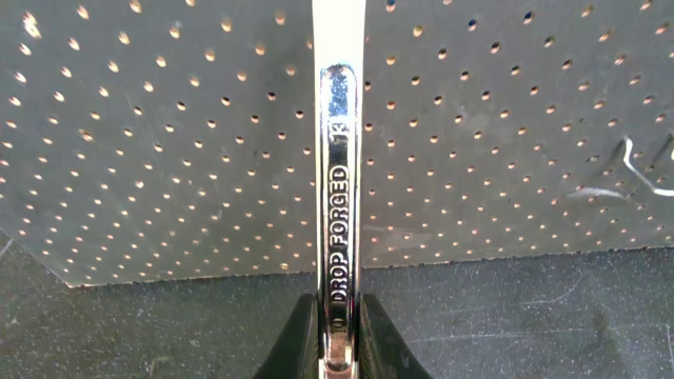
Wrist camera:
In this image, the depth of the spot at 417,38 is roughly 17cm.
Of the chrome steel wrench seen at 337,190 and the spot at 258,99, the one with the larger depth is the spot at 258,99.
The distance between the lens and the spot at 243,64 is 18cm.
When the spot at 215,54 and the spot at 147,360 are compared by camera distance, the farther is the spot at 147,360.
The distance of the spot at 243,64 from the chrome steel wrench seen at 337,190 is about 12cm.
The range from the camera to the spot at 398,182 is 23cm.
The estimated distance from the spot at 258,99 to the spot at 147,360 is 24cm.
